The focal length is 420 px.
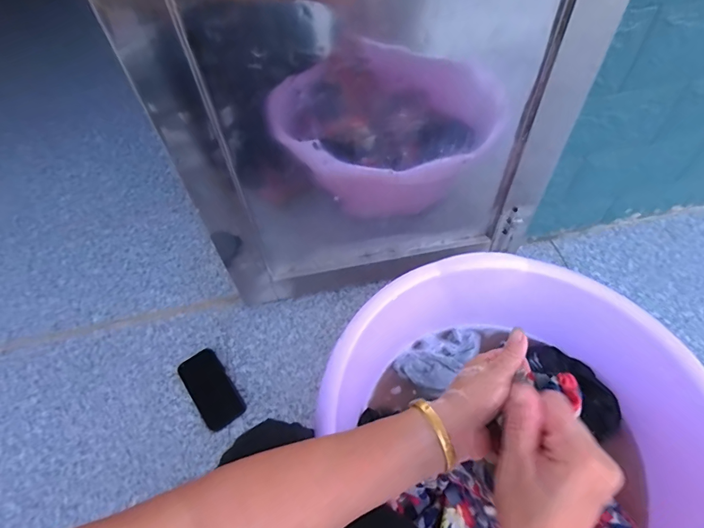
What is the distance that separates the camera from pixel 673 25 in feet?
2.02

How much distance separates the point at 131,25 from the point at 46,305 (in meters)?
0.62

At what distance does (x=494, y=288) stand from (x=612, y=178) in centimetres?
38.6

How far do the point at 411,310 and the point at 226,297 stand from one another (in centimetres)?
42.4

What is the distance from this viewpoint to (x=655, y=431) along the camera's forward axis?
0.65 metres

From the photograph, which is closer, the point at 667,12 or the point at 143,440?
the point at 667,12

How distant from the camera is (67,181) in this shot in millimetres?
1106

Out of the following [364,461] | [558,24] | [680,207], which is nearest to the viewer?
[364,461]

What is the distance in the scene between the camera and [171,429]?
77.2 centimetres

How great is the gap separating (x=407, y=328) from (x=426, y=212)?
231 mm

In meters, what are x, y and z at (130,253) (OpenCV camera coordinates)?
(-0.523, -0.026, 0.985)

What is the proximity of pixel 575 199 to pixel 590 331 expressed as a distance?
1.029 ft

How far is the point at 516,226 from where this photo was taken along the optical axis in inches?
33.22

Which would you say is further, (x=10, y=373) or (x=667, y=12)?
(x=10, y=373)

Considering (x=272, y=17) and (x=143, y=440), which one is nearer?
(x=272, y=17)

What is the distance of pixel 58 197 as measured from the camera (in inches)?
42.38

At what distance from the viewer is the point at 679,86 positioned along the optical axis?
0.71 meters

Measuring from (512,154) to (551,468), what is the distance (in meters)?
0.58

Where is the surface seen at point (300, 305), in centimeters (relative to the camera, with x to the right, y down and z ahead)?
(-11.3, 9.1, 91.2)

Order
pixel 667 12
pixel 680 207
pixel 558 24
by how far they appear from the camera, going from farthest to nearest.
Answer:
pixel 680 207 → pixel 667 12 → pixel 558 24

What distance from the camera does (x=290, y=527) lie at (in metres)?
0.30

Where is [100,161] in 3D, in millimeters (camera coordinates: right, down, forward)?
(-698, -285, 1158)

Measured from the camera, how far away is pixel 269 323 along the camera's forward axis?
0.89 metres
